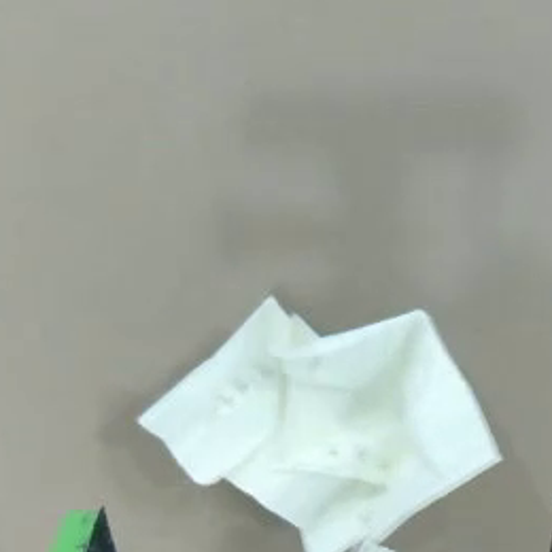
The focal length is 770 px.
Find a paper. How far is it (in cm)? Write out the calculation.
Location: (353, 427)
Endpoints: (255, 497), (435, 332)
Span in the image = √((435 − 255)² + (497 − 332)²) = 244 px
True span ≈ 6.8 cm
Depth = focal length × true span / span in the image = 770 × 6.8 / 244 = 21.5 cm
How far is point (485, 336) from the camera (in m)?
0.23
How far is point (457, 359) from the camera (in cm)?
22.7
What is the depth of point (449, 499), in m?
0.23
